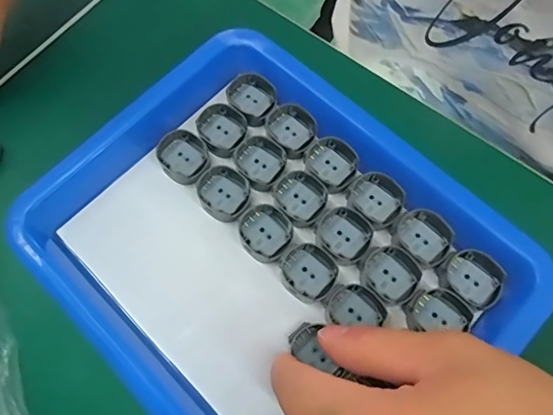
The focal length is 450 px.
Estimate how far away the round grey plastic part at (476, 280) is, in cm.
21.7
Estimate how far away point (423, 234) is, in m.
0.223
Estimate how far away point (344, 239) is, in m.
0.226
